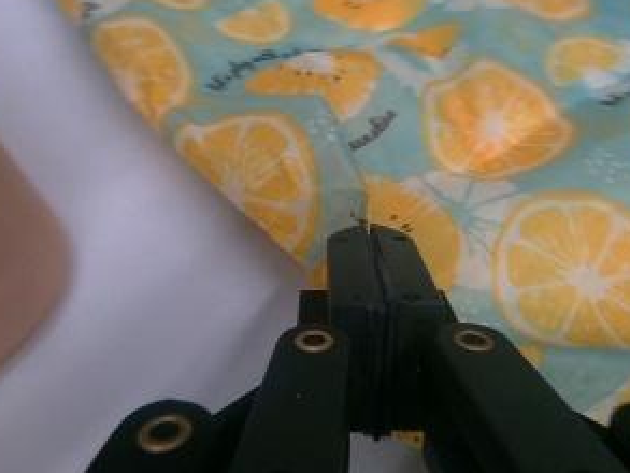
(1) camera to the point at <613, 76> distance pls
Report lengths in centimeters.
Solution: 16.2 centimeters
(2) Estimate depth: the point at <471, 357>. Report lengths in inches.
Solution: 2.6 inches
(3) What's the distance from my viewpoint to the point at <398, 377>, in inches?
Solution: 3.1 inches
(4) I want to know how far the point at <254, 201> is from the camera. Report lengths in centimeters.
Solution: 12.0 centimeters
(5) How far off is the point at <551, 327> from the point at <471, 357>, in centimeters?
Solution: 4.3 centimeters
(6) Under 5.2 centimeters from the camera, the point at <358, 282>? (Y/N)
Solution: N
